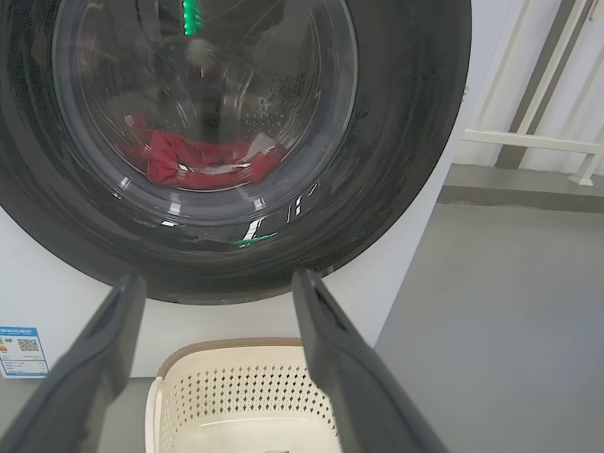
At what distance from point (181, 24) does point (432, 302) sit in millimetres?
728

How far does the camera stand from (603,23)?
1111 millimetres

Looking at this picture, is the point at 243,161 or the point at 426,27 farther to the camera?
the point at 243,161

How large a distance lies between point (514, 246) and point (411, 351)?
589 millimetres

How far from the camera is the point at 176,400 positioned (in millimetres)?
464

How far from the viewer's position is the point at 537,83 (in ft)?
3.971

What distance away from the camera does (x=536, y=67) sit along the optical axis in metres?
1.184

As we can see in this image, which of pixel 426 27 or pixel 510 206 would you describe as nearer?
pixel 426 27

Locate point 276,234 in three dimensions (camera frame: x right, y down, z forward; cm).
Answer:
(-2.8, 0.9, 40.8)

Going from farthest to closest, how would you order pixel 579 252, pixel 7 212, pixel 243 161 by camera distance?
pixel 579 252 > pixel 243 161 > pixel 7 212

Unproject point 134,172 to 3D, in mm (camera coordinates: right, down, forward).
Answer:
(-194, -63, 411)

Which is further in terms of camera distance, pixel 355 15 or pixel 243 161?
pixel 243 161

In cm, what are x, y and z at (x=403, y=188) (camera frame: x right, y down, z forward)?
(9.9, -3.8, 40.1)

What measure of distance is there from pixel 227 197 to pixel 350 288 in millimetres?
208

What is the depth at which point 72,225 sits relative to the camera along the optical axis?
1.123 ft

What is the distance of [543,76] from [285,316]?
1.127m

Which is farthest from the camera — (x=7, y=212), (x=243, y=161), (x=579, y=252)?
(x=579, y=252)

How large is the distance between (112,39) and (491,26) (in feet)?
1.174

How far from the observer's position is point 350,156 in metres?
0.383

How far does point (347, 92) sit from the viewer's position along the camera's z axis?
0.373 meters

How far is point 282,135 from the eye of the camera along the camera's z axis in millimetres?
424

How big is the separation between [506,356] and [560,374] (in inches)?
3.58

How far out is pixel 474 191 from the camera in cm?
132.0
